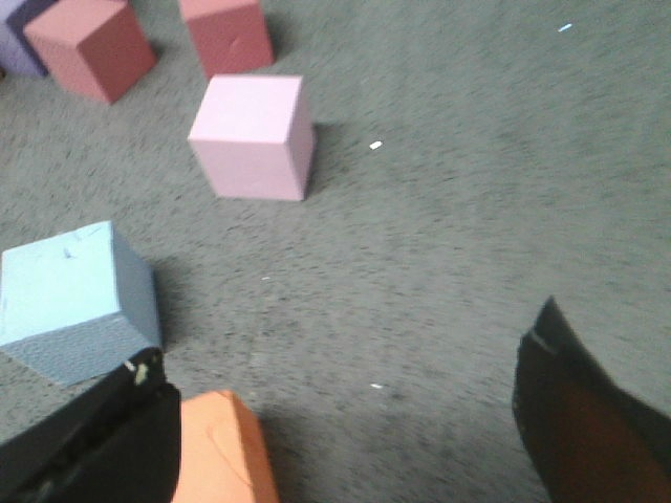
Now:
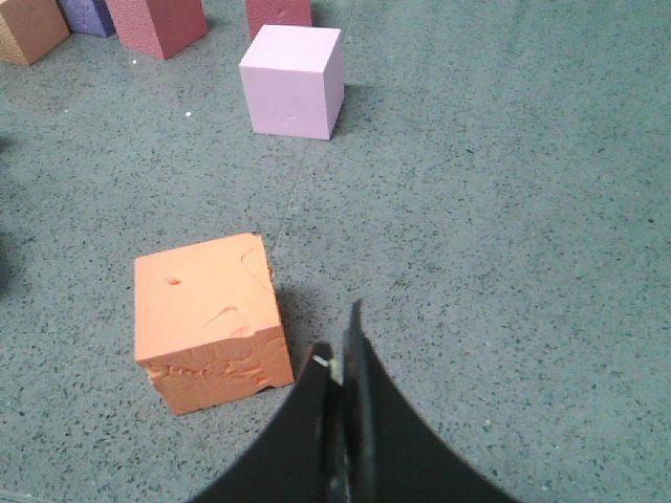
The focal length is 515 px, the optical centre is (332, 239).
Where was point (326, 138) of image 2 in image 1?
[299, 200]
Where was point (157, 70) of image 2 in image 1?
[103, 119]
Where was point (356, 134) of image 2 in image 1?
[332, 191]
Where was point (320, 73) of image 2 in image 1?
[281, 144]
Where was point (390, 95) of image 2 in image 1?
[366, 135]
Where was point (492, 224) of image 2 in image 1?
[491, 305]
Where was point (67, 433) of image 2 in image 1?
out of view
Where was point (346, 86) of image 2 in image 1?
[316, 127]
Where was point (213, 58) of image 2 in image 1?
[164, 98]
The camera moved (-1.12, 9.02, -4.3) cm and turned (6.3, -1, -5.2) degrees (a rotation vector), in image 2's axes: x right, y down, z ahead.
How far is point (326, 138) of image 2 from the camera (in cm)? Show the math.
In image 1: (299, 200)
Lens distortion: small
With the camera's turn undone = (299, 200) rotated by (-6.3, 1, 5.2) degrees = (309, 254)
Shift in y = 254 − 138 = 116 px
Pixels from centre = 254 − 239 = 15 px
Depth = (focal length × move down − pixels from centre × move ahead) / shift = (515 × 9.02 − 15 × (-4.3)) / 116 = (4645.3 − (-64.5)) / 116 = 4709.8 / 116 = 40.6 cm
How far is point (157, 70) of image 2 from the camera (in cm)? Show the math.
In image 1: (103, 119)
Lens distortion: small
With the camera's turn undone = (103, 119) rotated by (-6.3, 1, 5.2) degrees = (127, 159)
Shift in y = 159 − 70 = 89 px
Pixels from centre = 159 − 239 = -80 px
Depth = (focal length × move down − pixels from centre × move ahead) / shift = (515 × 9.02 − (-80) × (-4.3)) / 89 = (4645.3 − 344) / 89 = 4301.3 / 89 = 48.3 cm
